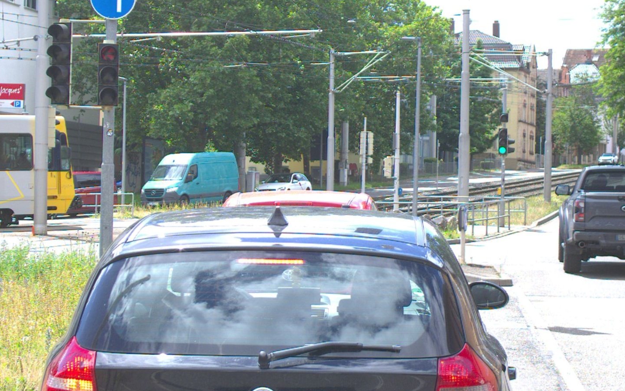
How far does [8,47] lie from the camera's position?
227ft

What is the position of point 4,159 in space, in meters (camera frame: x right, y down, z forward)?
(-9.25, -1.08, 44.61)

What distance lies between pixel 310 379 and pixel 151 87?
71.7 metres

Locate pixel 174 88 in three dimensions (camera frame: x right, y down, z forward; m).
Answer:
(-6.82, -5.23, 73.57)

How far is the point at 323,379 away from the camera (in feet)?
14.6

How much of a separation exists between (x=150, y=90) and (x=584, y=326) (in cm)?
5834

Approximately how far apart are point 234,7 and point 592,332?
201 feet

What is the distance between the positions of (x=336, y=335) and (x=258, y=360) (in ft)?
2.56

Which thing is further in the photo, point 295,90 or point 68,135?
point 295,90

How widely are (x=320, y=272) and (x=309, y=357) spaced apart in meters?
0.27

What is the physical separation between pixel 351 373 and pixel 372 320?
70 cm

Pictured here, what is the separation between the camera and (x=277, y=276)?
15.2 ft

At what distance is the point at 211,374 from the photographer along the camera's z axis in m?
4.42

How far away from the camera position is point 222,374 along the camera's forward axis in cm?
446

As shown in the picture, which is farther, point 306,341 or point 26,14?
point 26,14

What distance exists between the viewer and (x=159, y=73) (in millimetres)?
75565

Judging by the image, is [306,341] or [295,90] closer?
[306,341]

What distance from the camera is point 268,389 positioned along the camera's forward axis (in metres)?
4.38

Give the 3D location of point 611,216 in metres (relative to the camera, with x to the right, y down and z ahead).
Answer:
(4.77, 0.34, 23.94)

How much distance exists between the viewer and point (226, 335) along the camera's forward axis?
16.0 feet

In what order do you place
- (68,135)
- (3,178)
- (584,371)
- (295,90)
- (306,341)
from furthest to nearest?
(295,90), (3,178), (68,135), (584,371), (306,341)

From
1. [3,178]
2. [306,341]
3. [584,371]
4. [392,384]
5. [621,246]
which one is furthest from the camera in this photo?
[3,178]

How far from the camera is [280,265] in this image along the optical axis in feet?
15.3
